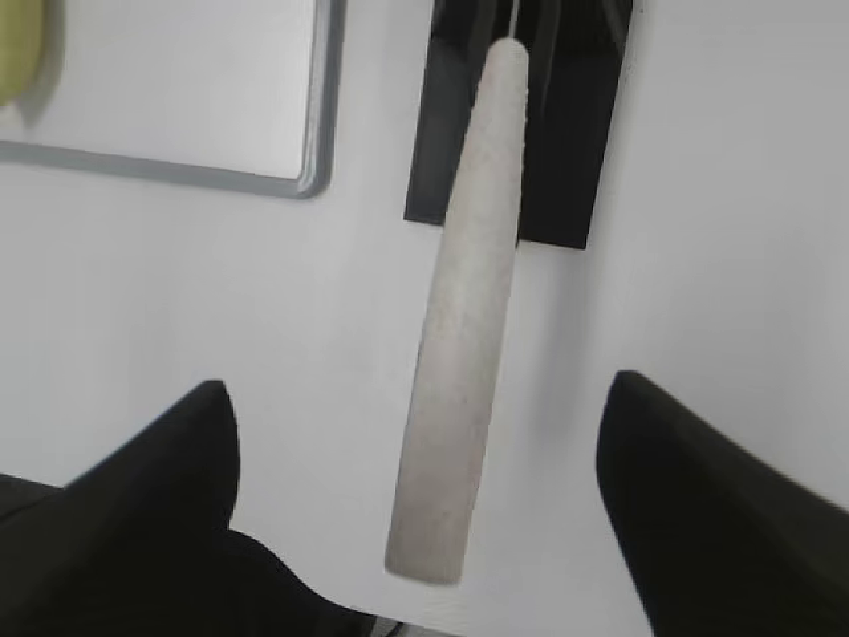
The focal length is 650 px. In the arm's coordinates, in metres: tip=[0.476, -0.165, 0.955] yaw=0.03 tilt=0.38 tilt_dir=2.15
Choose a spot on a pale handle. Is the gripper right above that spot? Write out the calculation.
Pale handle: at (457, 332)
Going straight down, the gripper lands at: (441, 396)
Offset right in the picture ≈ 0.003 m
Offset up in the picture ≈ 0.014 m
Picture right, in the arm's axes = (cos(yaw), sin(yaw)) = (cos(0.03), sin(0.03)) = (1.000, 0.030)
Picture up, in the arm's axes = (-sin(yaw), cos(yaw)) = (-0.030, 1.000)
Move = offset right · picture right + offset up · picture up = 0.003 · (1.000, 0.030) + 0.014 · (-0.030, 1.000) = (0.003, 0.014) m
Goal = tip + move = (0.476, -0.165) + (0.003, 0.014) = (0.479, -0.151) m
Length of the move = √(0.003² + 0.014²) = 0.014 m
Lined up (within 0.02 m)? 0.014 < 0.02, so yes
